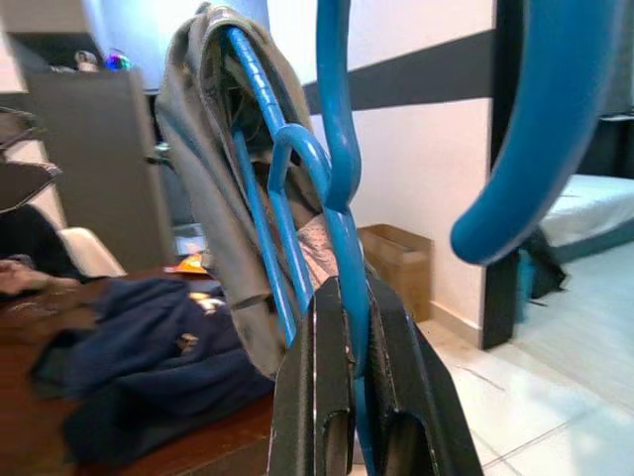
- Find the distance between the spot at (251, 397) and the camera.
- roughly 454 millimeters
- How much more distant than the spot at (318, 153) is the spot at (132, 398)?
- roughly 331 millimeters
- Please report how much more distance separates the camera from the spot at (222, 402) than from the spot at (346, 338).
- roughly 362 millimeters
- Between the spot at (222, 402) and the spot at (318, 153), what's the distance?
- roughly 409 millimeters
